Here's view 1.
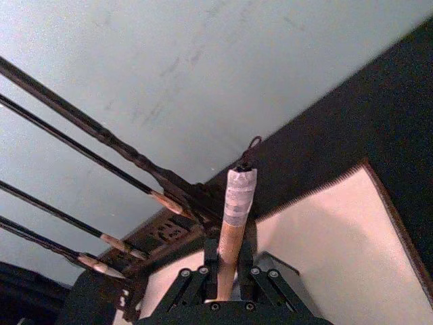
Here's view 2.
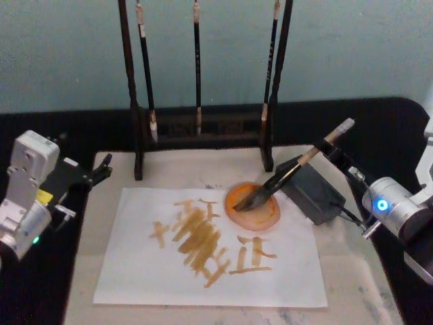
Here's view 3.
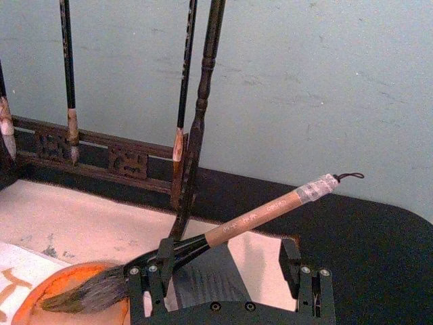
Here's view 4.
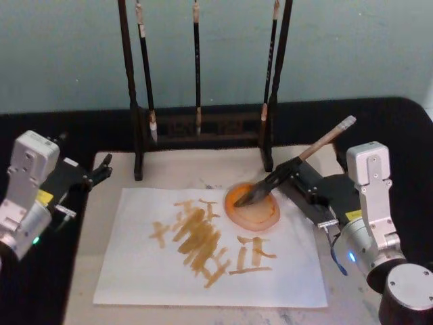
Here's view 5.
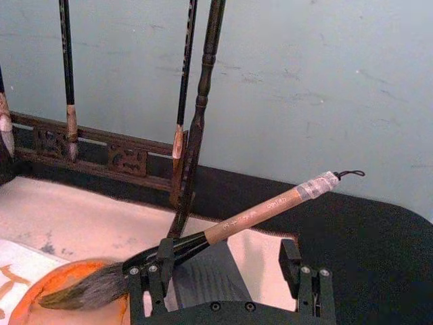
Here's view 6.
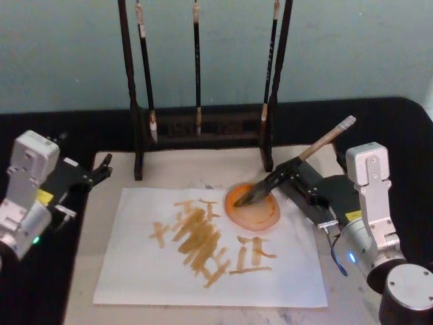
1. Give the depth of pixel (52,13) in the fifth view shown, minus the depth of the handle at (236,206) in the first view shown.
29 cm.
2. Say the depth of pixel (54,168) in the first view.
54 cm.
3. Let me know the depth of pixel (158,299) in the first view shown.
41 cm.
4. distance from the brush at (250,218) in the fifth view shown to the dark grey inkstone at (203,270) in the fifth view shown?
6 cm.
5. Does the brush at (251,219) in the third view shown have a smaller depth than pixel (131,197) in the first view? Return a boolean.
True
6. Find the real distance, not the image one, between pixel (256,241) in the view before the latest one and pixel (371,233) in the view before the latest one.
19 cm.
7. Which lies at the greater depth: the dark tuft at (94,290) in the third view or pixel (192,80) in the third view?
Pixel (192,80) in the third view.
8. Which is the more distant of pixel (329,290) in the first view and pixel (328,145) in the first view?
Pixel (328,145) in the first view.
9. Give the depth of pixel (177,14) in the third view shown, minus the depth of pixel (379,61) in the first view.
8 cm.
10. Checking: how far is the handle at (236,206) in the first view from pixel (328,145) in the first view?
22 cm.
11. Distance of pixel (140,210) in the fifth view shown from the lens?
35 cm.
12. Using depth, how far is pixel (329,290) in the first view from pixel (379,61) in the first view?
27 cm.
